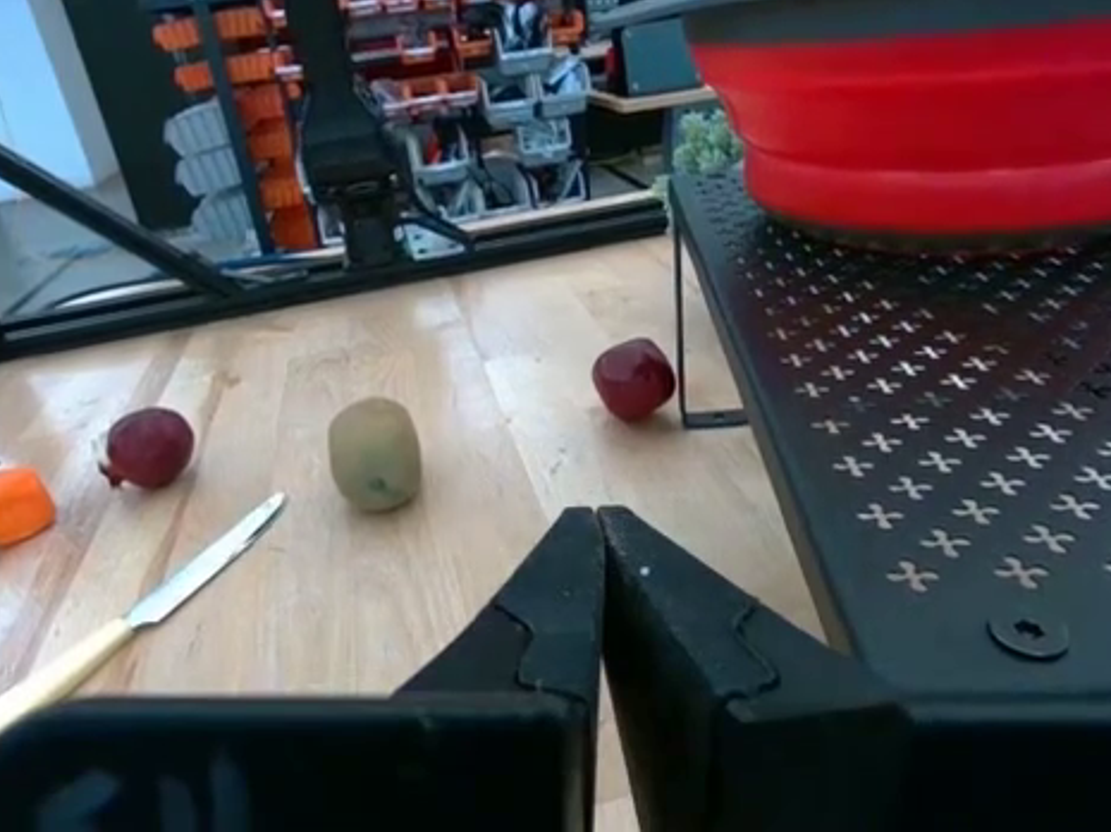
The photo places the dark red fruit located at (634, 374) at a depth of 17 inches.
The knife located at (53, 680) sits 12 inches from the camera.
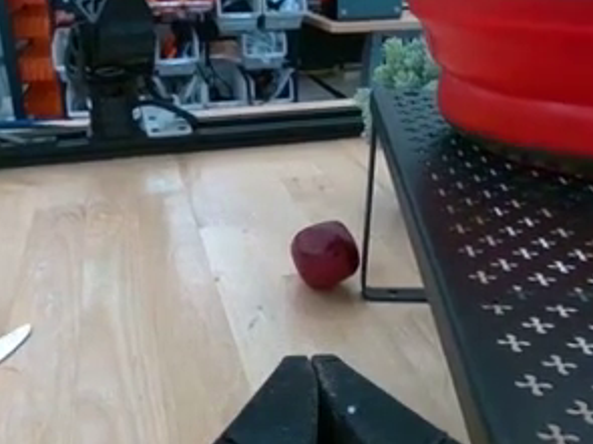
The photo places the dark red fruit located at (324, 246) at a depth of 17 inches.
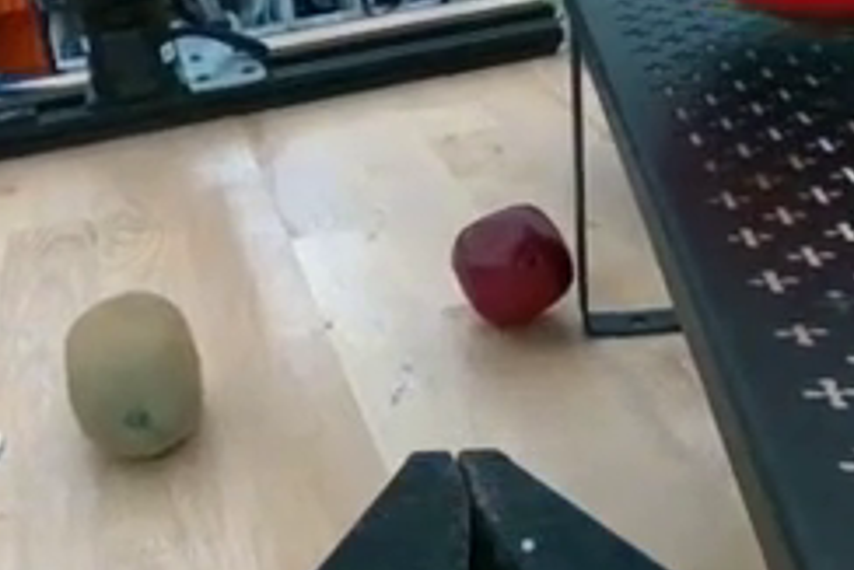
The photo places the dark red fruit located at (512, 257) at a depth of 17 inches.
